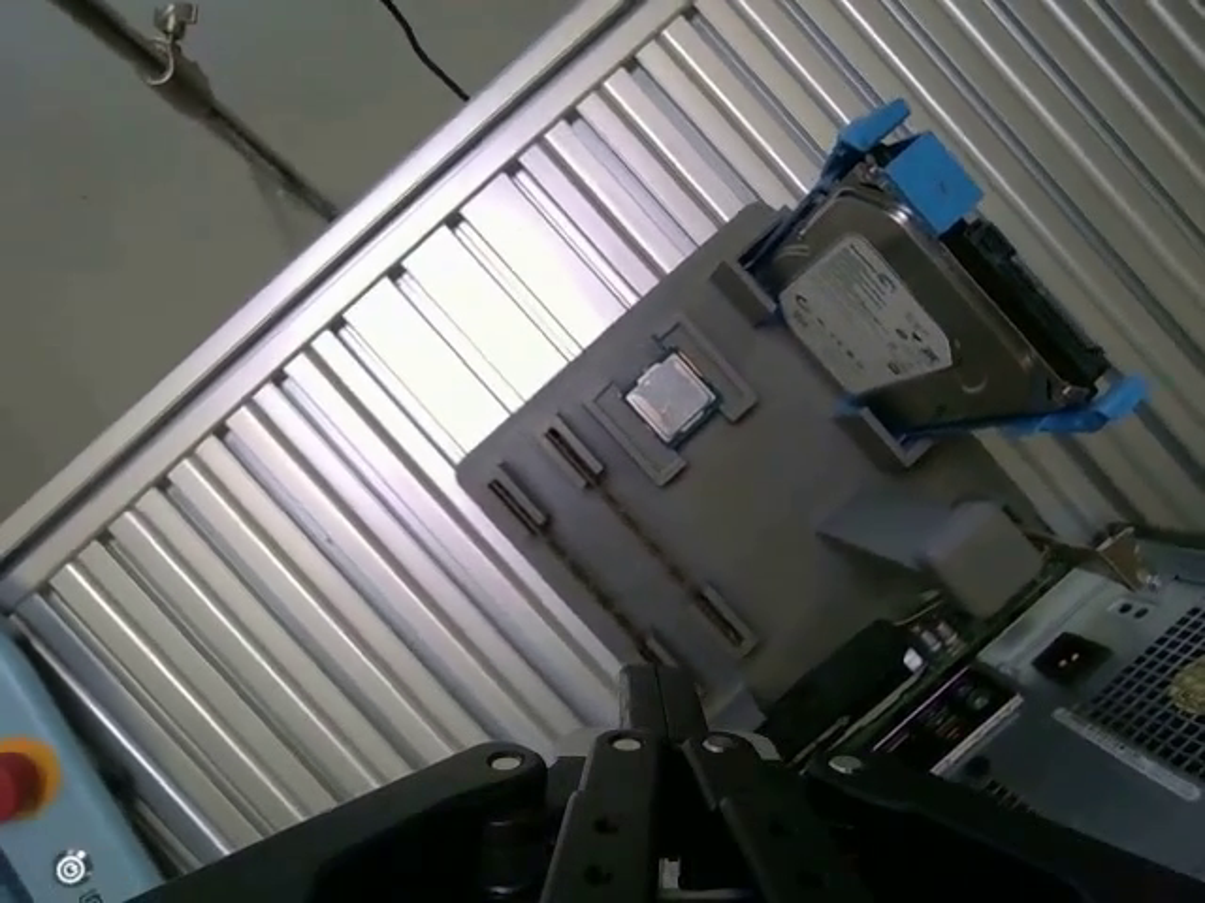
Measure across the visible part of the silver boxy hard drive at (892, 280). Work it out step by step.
Actual span ~ 9.7 cm
Edge pixels: (823, 203), (1013, 414)
Span in the image = sqrt((1013 - 823)**2 + (414 - 203)**2) = 284 px
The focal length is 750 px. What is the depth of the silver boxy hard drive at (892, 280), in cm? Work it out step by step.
Depth = focal length * actual span / span in the image = 750 * 9.7 / 284 = 25.6 cm
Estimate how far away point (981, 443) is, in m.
0.376
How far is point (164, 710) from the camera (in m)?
0.373
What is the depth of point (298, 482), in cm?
37.3
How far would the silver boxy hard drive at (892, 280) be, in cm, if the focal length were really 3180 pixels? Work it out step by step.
Depth = focal length * actual span / span in the image = 3180 * 9.7 / 284 = 108.6 cm
